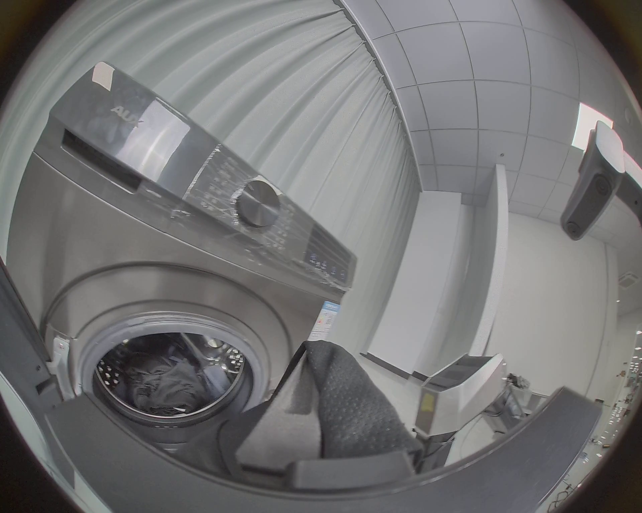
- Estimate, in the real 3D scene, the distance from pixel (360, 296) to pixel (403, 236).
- It's about 1.22 m.
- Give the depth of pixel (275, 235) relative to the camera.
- Pixel (275, 235) sits about 0.23 m away.
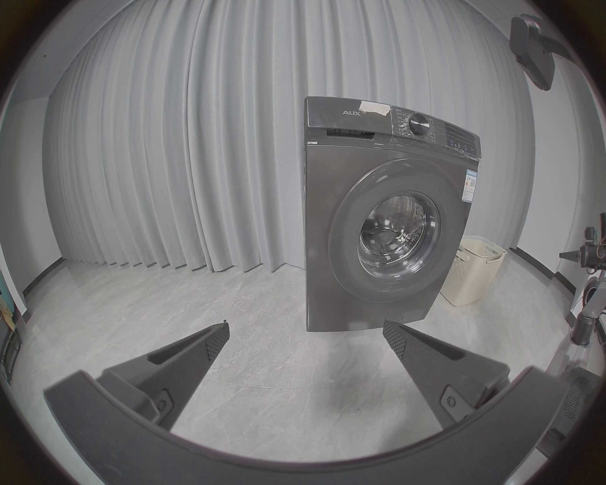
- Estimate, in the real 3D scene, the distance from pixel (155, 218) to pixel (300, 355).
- It's about 1.31 m.
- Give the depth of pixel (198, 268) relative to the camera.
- Pixel (198, 268) sits about 1.12 m away.
